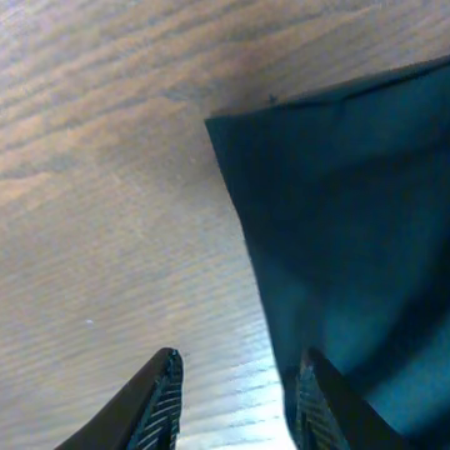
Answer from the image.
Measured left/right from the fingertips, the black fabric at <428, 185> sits 0.09 m to the right.
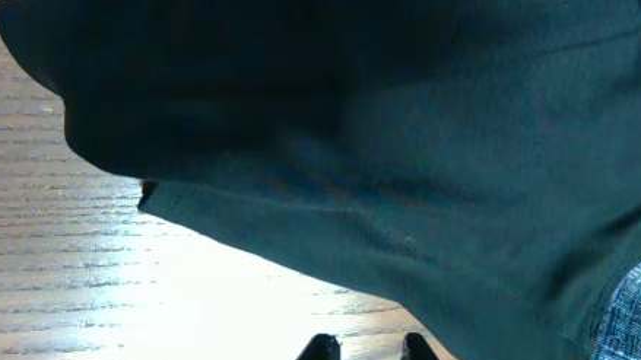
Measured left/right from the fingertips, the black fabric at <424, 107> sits 0.02 m to the right.
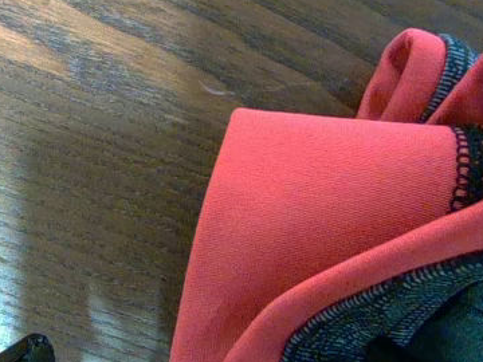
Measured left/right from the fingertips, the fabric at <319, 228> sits 0.02 m to the right.
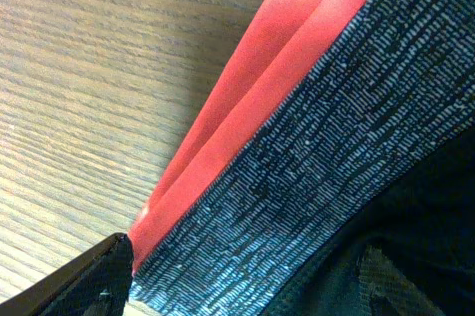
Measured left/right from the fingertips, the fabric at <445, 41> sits 0.05 m to the right.
